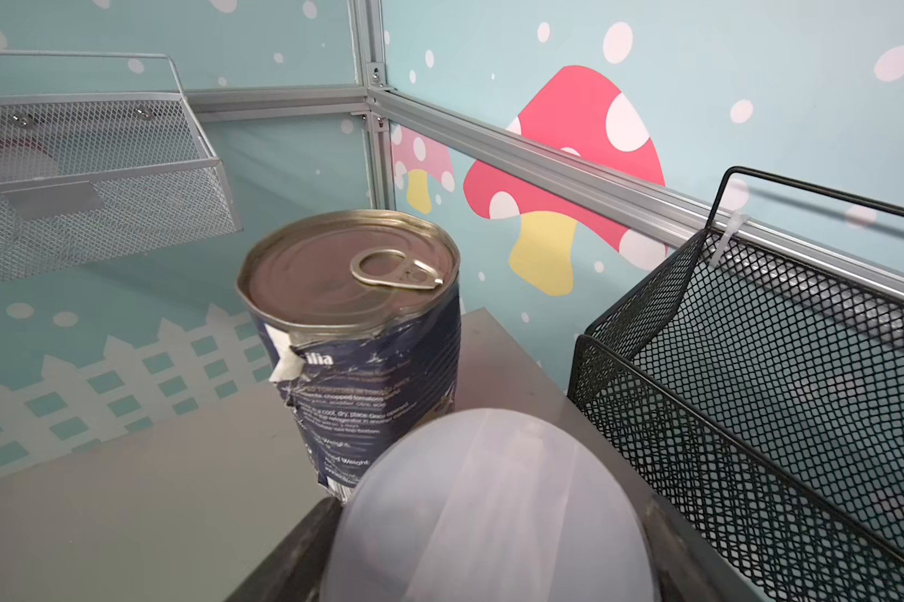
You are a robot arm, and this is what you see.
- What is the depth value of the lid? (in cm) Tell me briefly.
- It's roughly 8.3 cm from the lens.
